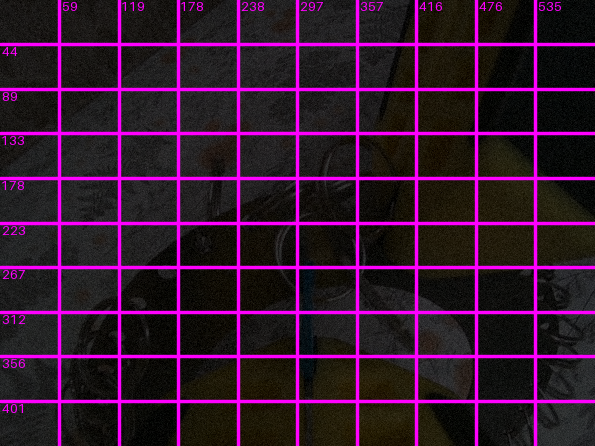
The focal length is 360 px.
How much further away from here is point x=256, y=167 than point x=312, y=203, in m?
About 0.313 m.
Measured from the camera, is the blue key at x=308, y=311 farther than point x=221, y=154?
nope
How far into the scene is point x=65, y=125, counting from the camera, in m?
I'd estimate 0.510 m.
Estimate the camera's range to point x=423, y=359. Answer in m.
Close to 0.251 m.
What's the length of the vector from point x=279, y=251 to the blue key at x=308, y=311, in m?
~0.015 m
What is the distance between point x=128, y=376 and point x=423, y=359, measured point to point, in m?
About 0.211 m.
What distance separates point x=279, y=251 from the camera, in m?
About 0.080 m.
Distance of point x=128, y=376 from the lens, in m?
That's 0.095 m.
